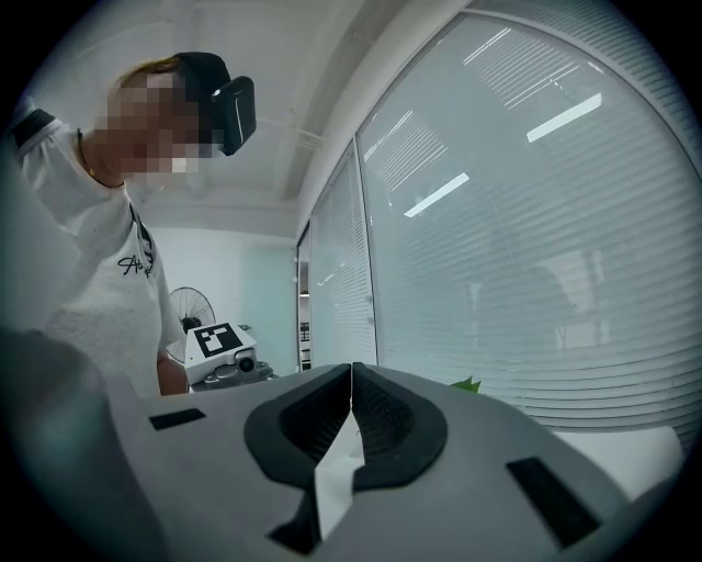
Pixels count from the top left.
The spot at x=258, y=190 has a depth from the camera of 2.53 metres.
How much farther the spot at x=354, y=242 is than the spot at x=453, y=165 from the camera: 0.51 metres.
The camera's distance to the spot at x=270, y=156 comes out to 1.94 metres.
